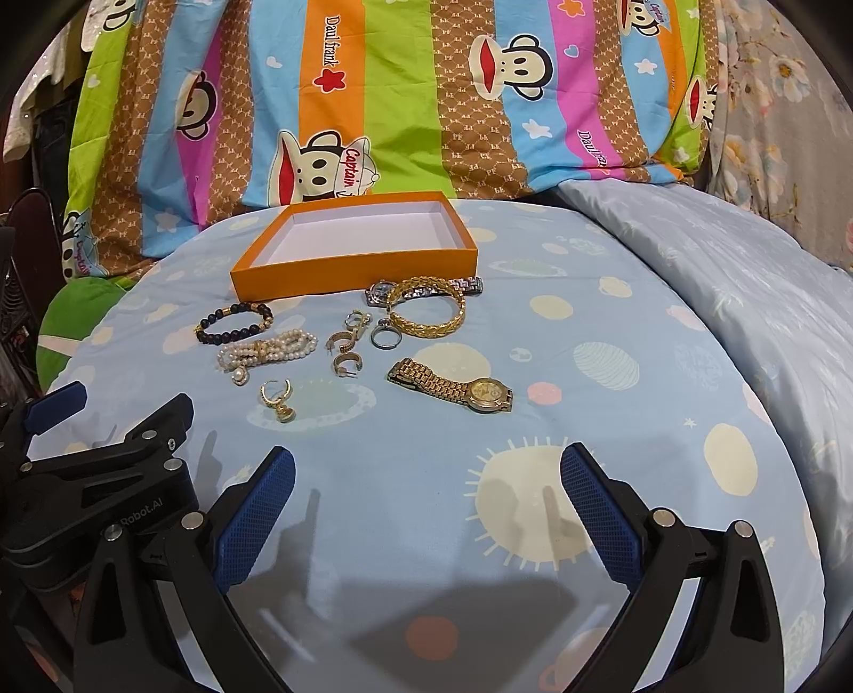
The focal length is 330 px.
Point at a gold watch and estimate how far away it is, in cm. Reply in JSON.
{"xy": [487, 395], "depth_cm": 17.4}
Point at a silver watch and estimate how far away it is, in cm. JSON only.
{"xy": [377, 294], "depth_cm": 24.6}
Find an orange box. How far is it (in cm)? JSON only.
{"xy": [410, 234], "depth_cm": 35.2}
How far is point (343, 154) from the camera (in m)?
0.528
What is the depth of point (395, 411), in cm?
17.2
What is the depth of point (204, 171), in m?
0.517
